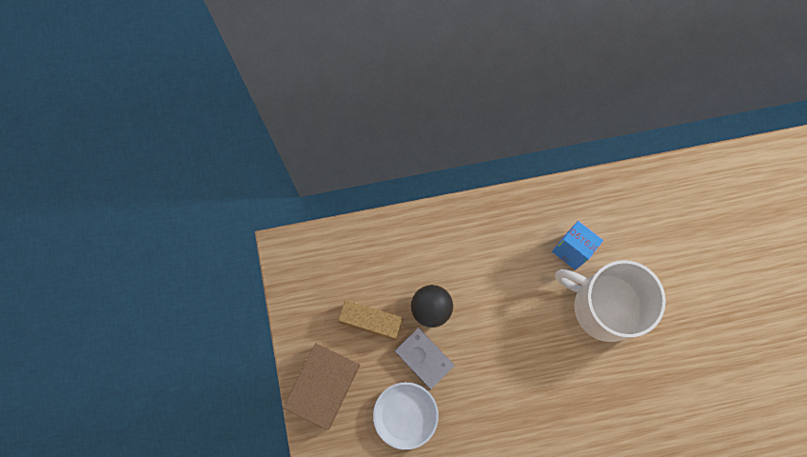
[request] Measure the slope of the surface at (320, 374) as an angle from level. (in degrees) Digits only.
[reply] 0
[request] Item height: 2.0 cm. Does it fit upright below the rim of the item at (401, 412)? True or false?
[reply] false
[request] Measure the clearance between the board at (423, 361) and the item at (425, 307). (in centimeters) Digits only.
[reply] 0.5
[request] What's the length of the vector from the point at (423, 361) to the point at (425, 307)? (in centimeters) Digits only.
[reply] 6.9
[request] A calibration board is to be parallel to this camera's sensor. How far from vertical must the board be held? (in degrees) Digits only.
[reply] 77
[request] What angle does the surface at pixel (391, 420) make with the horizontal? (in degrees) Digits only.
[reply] 0
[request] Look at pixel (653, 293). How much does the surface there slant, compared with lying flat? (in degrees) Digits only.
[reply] 89
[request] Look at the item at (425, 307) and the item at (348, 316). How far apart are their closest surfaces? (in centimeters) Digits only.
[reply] 1.3
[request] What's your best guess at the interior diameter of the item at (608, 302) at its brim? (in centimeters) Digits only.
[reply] 8.3
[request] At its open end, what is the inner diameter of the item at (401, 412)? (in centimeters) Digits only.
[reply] 7.4
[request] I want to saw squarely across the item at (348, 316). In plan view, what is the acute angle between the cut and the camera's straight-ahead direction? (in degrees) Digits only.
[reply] 17
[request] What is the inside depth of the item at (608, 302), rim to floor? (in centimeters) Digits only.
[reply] 7.6
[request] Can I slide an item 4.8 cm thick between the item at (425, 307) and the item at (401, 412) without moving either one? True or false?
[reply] true
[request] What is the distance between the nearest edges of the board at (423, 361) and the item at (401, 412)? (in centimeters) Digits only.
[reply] 0.4
